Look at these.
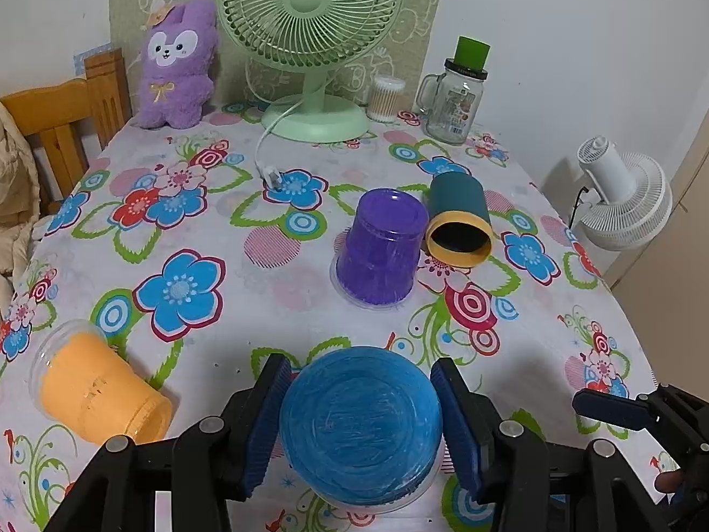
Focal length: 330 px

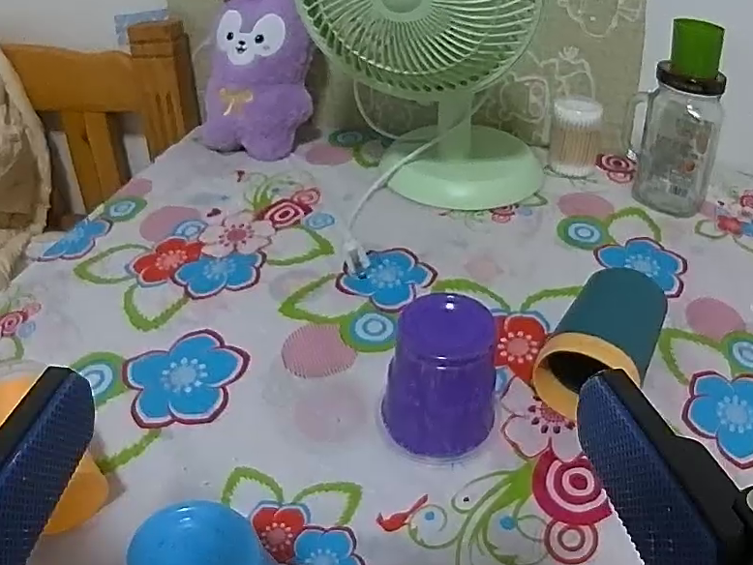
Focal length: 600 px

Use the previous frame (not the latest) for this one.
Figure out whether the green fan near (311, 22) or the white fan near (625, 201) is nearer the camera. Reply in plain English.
Looks like the green fan.
